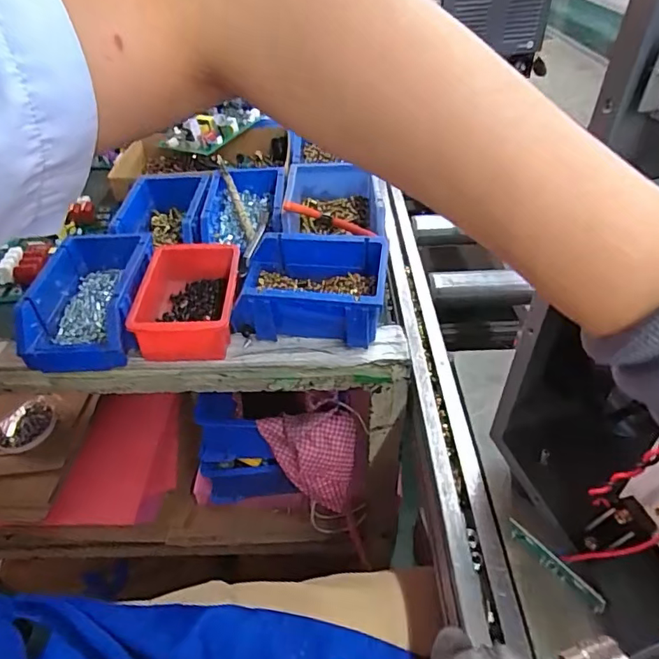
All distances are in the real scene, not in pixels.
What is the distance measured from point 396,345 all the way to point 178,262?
277mm

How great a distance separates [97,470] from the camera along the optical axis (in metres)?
0.817

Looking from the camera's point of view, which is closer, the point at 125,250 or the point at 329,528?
the point at 125,250

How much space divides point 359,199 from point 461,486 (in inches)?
16.19

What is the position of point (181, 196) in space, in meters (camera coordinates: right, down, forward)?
(-0.213, -0.191, 0.684)

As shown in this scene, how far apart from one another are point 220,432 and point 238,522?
0.610ft

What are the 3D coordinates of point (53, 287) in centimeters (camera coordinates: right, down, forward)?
(-32.8, -5.0, 56.7)

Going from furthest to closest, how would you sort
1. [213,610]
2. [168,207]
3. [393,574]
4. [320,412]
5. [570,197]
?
[168,207] > [320,412] > [393,574] > [213,610] > [570,197]

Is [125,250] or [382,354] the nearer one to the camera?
[382,354]

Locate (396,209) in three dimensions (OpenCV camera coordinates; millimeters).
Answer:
(105, -192, 771)

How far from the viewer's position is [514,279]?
2.128ft

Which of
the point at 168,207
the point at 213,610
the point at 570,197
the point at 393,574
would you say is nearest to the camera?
the point at 570,197

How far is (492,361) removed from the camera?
0.534 m

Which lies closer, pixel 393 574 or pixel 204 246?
pixel 393 574

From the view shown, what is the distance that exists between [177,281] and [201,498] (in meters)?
0.364

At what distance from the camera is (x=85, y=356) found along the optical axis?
46.7cm

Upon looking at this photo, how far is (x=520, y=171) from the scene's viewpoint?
0.165 metres

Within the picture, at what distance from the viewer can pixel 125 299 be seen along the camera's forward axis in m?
0.476

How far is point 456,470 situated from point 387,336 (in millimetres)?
148

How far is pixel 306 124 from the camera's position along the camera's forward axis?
0.638 feet

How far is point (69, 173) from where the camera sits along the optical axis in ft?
0.618

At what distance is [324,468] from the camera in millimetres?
649

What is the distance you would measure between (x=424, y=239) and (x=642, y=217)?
640 millimetres
